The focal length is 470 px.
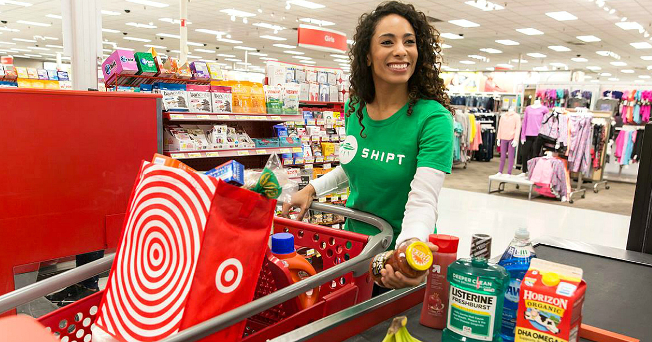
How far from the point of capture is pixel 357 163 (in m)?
1.53

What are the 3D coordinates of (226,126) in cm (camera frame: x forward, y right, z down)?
(411, -87, -39)

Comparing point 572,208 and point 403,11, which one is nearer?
point 403,11

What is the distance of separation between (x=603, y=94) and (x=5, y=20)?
18.2m

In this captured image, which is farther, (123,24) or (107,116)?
(123,24)

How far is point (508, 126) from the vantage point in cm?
992

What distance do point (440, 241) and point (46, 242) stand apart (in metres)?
2.44

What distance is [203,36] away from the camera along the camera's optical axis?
1861 centimetres

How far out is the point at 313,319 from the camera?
1.18 m

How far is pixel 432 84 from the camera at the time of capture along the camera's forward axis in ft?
4.93

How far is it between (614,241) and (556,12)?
8.47 meters

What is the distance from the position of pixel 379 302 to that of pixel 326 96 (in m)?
4.64

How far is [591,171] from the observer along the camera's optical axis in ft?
32.4

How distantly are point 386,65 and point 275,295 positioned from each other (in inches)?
31.8

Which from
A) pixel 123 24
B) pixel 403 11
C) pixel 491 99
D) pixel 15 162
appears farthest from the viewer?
pixel 123 24

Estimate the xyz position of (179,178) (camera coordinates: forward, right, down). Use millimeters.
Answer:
(943, -295, 16)

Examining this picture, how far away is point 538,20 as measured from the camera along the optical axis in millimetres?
13148

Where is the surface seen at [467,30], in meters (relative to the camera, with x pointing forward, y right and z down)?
(15.20, 4.58, -4.54)

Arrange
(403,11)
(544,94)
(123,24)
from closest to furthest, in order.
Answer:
(403,11)
(544,94)
(123,24)

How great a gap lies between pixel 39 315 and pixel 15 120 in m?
1.33

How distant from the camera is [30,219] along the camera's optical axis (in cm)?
257

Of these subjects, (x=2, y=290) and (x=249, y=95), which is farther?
(x=249, y=95)

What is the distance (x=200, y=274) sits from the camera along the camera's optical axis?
889 mm
